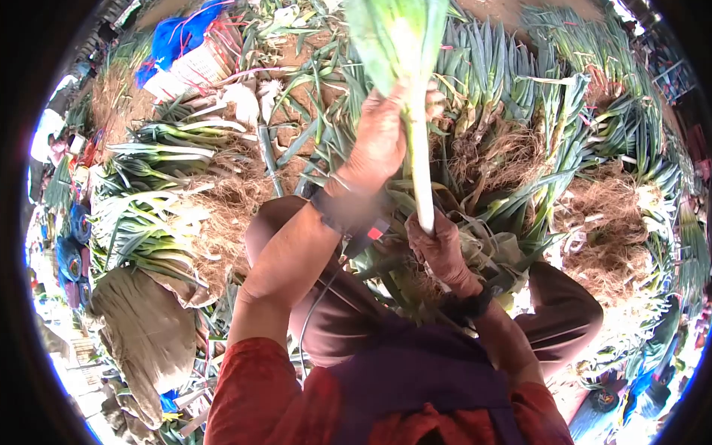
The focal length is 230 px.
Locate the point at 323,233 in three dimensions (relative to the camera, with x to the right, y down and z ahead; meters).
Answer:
(-0.037, 0.012, 0.264)

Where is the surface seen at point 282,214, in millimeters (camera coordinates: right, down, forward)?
(-111, -12, 334)

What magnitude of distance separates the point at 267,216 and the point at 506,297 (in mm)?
596

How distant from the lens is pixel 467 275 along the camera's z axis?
0.314m

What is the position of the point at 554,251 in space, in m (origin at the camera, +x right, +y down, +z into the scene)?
(0.850, 0.126, 0.712)

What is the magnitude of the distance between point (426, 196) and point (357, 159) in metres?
0.117

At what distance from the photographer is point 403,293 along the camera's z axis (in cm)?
55.1

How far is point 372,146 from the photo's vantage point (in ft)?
0.807

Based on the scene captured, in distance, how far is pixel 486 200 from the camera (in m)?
0.602

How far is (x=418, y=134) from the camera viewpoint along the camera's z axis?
0.874 feet

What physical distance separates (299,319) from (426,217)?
0.818 ft

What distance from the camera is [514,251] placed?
0.514 meters

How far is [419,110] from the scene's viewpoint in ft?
0.826

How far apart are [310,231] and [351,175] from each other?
0.080 m

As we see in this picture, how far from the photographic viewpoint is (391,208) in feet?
1.962

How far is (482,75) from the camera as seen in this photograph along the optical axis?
24.74 inches
